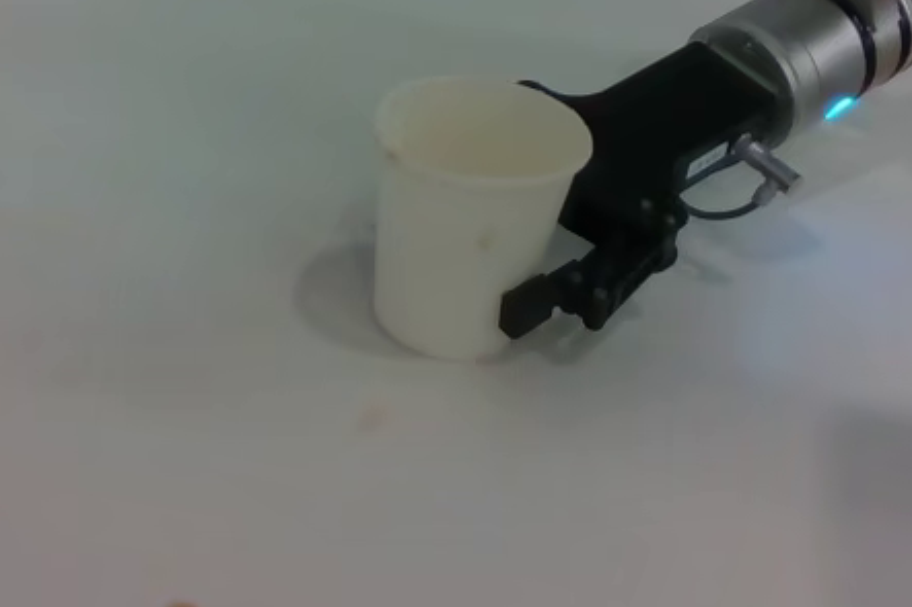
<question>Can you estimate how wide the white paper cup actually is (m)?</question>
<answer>0.060 meters</answer>
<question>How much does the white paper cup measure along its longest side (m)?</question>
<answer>0.098 meters</answer>
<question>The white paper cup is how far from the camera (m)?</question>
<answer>0.444 meters</answer>
